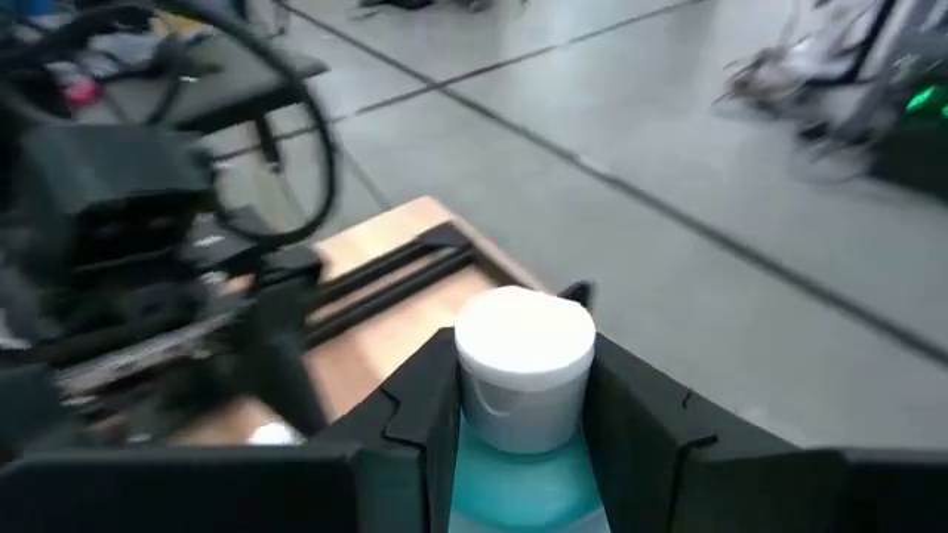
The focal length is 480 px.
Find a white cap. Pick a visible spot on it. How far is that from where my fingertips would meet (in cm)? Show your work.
Where the fingertips would meet: pixel (520, 351), depth: about 10.9 cm
White cap: pixel (525, 330), depth: about 9.2 cm
Ahead = object depth - fingertip depth = 9.2 - 10.9 = -1.7 cm
Right of the fingertips: about -0.1 cm
Down from the fingertips: about -0.7 cm
Total distance = sqrt(ahead^2 + right^2 + down^2) = sqrt((-1.7)^2 + (-0.1)^2 + (-0.7)^2) = 1.8 cm
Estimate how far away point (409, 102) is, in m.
3.08
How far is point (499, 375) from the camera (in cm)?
8.5
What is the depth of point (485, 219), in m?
2.16
